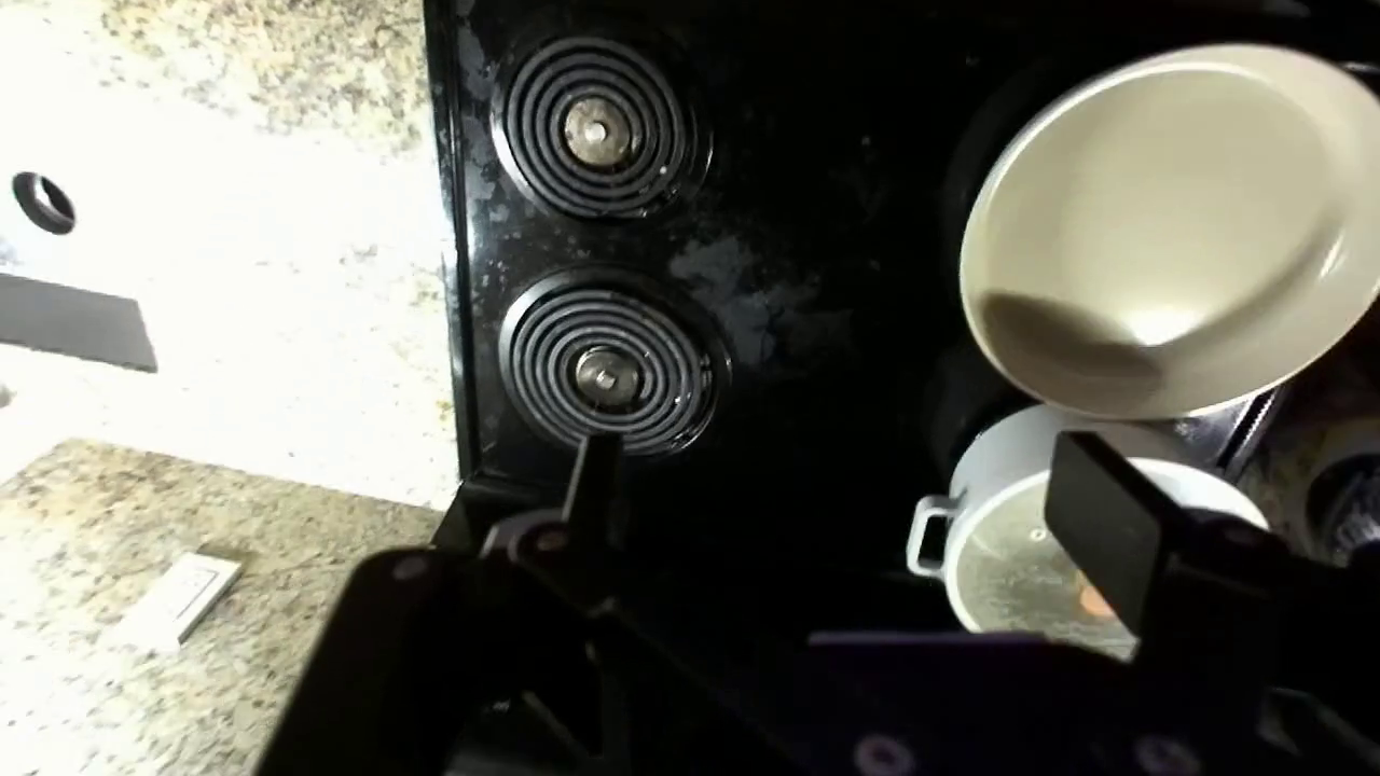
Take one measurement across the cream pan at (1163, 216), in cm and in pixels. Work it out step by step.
Physical size ≈ 28.3 cm
Edge pixels: (1169, 52), (1169, 418)
Size in the image = 418 - 52 = 366 px
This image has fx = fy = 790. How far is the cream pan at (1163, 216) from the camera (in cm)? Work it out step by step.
Distance from the camera = focal length · physical size / size in the image = 790 · 28.3 / 366 = 61.1 cm
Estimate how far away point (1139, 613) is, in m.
0.131
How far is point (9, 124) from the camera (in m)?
0.785
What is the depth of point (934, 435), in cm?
74.6
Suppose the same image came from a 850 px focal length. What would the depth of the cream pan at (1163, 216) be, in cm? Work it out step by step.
Distance from the camera = focal length · physical size / size in the image = 850 · 28.3 / 366 = 65.7 cm
